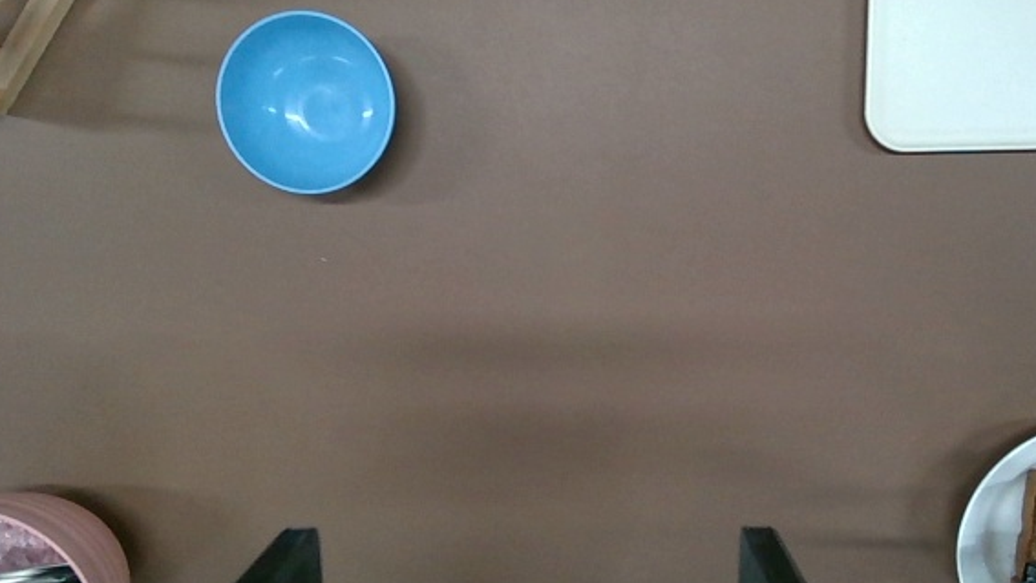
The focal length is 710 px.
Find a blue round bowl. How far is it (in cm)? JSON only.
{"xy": [306, 103], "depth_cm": 57.0}
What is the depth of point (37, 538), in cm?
59.3
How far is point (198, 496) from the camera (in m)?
0.628
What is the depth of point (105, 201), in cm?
59.1
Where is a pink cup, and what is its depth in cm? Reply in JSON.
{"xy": [101, 556], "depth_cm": 57.1}
